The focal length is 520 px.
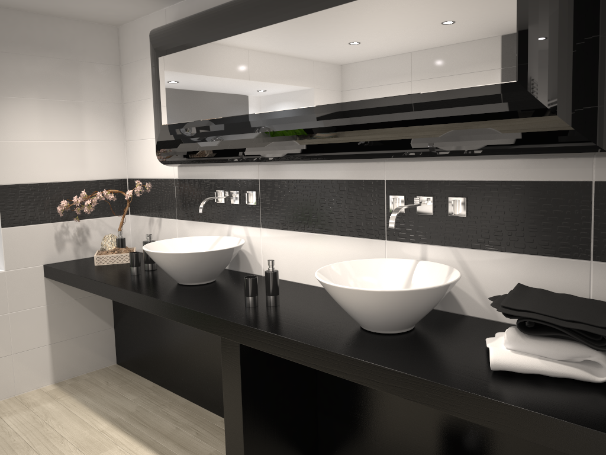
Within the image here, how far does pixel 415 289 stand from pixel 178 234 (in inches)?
86.5

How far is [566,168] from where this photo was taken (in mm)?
1854

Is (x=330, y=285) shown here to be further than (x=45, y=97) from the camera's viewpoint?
No

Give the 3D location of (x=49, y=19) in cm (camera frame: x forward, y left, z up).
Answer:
(354, 171, 128)

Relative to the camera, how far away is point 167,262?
2721 mm

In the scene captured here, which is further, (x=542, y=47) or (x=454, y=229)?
(x=454, y=229)

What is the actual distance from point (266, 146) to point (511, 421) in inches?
65.1

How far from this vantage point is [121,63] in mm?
3913

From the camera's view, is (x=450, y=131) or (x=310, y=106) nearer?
(x=450, y=131)

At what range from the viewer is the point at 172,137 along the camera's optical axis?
10.2ft

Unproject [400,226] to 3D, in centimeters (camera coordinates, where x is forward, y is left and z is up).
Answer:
(235, -44, -7)

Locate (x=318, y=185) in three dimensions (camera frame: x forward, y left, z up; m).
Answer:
(2.67, -0.08, 0.12)

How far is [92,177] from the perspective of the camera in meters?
3.80

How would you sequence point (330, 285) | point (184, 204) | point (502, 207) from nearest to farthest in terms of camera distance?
point (330, 285), point (502, 207), point (184, 204)

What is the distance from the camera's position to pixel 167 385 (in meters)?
3.52

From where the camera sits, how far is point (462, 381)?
5.06ft

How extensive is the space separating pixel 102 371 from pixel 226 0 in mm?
2743

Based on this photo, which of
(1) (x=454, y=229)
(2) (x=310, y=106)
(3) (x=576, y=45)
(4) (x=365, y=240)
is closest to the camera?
(3) (x=576, y=45)

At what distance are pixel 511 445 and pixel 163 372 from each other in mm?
2376

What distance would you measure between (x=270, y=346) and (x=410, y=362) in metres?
0.58

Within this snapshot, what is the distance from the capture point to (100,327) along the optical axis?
3.90 m

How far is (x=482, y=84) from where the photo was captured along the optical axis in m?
1.77

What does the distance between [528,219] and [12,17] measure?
331cm
